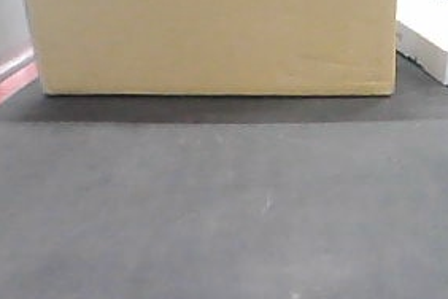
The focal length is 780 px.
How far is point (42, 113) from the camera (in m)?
0.855
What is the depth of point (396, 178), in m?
0.673
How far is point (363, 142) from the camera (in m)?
0.769
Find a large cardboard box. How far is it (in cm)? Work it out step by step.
Location: (145, 5)
Edges: (27, 6), (394, 6)
Size in the image = 394 - 27 = 367 px
Actual size ~ 39.5 cm
Depth = focal length * actual size / size in the image = 780 * 39.5 / 367 = 84.0 cm
